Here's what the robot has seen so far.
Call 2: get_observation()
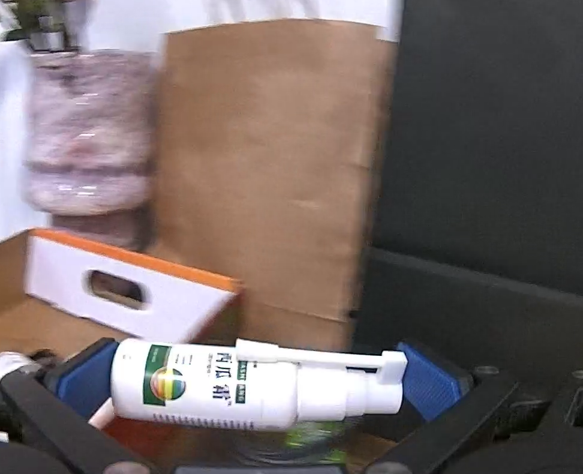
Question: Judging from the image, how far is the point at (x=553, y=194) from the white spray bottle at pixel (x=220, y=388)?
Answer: approximately 20.1 centimetres

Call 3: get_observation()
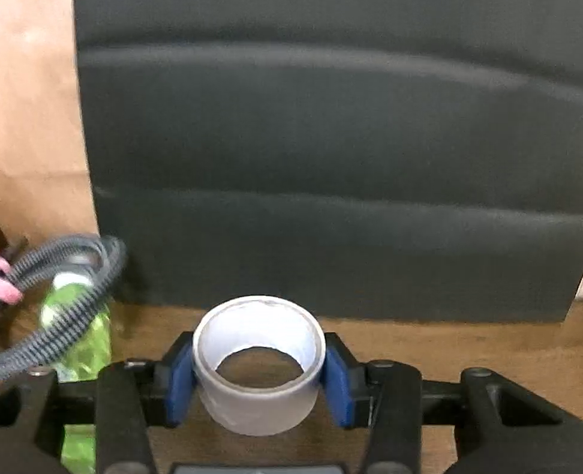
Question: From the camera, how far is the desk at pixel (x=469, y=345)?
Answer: approximately 20.8 centimetres

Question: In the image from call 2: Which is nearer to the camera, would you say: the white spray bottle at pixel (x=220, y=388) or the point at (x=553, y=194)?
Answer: the white spray bottle at pixel (x=220, y=388)

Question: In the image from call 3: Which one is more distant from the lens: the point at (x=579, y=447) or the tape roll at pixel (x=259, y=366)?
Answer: the tape roll at pixel (x=259, y=366)

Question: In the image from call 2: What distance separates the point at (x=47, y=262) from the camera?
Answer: approximately 38.2 centimetres

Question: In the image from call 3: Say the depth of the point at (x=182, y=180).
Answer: approximately 19.1 centimetres

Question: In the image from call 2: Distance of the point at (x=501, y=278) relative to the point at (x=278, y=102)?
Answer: approximately 20.1 centimetres

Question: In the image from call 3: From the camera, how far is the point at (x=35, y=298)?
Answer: approximately 21.6 centimetres

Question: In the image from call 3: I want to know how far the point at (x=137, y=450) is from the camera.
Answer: approximately 6.0 centimetres

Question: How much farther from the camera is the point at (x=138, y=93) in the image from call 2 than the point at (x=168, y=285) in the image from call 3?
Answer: 15.7 centimetres

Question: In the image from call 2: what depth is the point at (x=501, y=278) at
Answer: approximately 23.6 centimetres

